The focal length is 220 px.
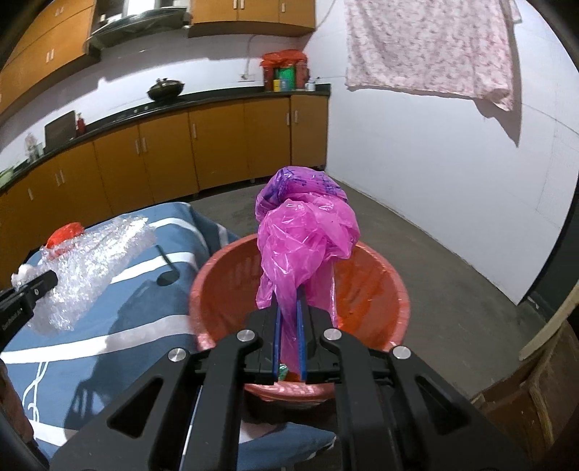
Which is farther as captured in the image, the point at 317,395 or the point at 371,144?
the point at 371,144

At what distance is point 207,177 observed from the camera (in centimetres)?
159.3

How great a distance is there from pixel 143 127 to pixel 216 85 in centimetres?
88.0

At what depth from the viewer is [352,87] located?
4.505 feet

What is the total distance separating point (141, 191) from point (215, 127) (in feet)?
2.391

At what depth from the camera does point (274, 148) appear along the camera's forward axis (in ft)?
5.622

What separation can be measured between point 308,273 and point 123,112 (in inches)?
87.83

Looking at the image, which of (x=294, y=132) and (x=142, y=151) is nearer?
(x=142, y=151)

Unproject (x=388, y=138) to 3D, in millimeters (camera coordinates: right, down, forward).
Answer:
(654, -649, 1288)

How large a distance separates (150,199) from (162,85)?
0.882m

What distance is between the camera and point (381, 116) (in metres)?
1.259

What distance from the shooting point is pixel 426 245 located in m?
1.135

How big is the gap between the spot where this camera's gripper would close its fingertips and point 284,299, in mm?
31

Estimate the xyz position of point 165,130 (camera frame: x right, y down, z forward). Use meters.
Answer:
(-0.872, -0.735, 1.251)

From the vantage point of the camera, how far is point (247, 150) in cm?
163.1

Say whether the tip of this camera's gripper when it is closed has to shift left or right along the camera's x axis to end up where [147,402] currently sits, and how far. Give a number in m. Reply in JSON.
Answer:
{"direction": "left", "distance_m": 0.043}

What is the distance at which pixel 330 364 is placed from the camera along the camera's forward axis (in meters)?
0.063

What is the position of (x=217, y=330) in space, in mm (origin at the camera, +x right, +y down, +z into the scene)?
(-89, 116, 246)

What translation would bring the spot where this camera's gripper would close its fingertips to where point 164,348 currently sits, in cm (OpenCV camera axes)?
(-13.4, 8.2, 5.7)

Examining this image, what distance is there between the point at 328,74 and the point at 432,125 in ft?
3.552

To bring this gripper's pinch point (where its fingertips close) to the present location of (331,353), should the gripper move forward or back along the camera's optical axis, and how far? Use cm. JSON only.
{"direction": "back", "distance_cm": 6.1}

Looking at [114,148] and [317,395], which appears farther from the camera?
[114,148]

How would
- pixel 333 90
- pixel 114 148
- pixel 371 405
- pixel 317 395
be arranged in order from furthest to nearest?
pixel 333 90 → pixel 114 148 → pixel 317 395 → pixel 371 405

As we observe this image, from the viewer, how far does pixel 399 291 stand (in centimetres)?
25.8

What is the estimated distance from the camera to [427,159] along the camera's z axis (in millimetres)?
1074

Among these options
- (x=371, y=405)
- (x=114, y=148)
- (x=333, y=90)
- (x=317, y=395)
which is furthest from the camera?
(x=333, y=90)

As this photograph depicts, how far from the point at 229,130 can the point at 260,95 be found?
35.7 centimetres
